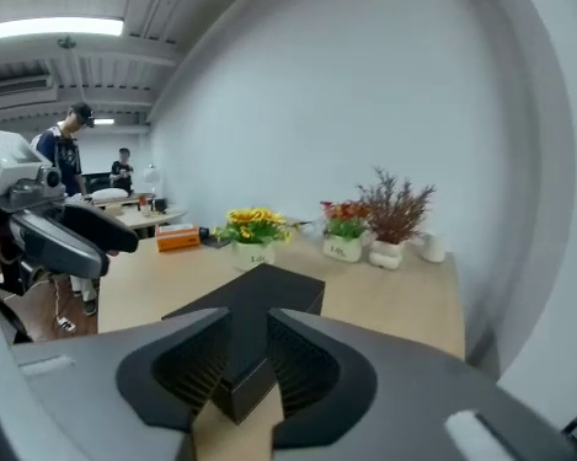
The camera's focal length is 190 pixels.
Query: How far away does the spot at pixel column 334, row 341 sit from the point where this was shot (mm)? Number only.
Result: 76
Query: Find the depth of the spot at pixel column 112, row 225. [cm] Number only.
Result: 14.6
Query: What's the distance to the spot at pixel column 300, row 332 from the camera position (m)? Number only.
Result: 0.085
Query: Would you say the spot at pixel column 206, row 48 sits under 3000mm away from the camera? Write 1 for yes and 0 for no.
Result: 1
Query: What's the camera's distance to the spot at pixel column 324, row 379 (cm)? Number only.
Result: 7.0
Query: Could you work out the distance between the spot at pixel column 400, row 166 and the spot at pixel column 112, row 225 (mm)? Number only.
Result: 874
